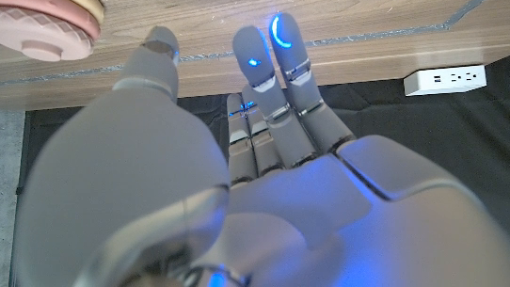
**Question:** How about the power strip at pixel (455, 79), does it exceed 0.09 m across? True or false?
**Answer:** False.

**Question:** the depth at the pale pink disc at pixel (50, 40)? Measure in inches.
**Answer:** 7.6 in.

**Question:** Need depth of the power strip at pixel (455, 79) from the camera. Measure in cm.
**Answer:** 47.9 cm.

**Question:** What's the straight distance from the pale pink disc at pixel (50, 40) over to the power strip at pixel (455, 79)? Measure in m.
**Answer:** 0.691 m.

